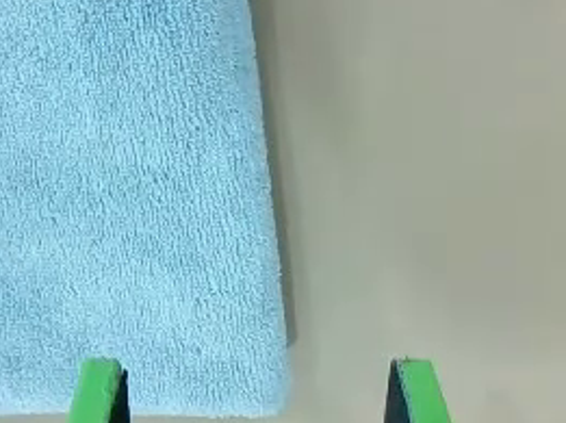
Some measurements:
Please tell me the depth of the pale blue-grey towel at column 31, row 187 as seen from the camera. 9.3 in
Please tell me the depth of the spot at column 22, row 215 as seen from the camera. 9.4 in
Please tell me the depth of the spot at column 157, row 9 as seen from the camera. 8.2 in
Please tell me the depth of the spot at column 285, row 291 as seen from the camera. 10.0 in
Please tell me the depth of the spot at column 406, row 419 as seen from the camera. 4.9 in
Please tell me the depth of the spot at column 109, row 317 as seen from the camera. 9.5 in
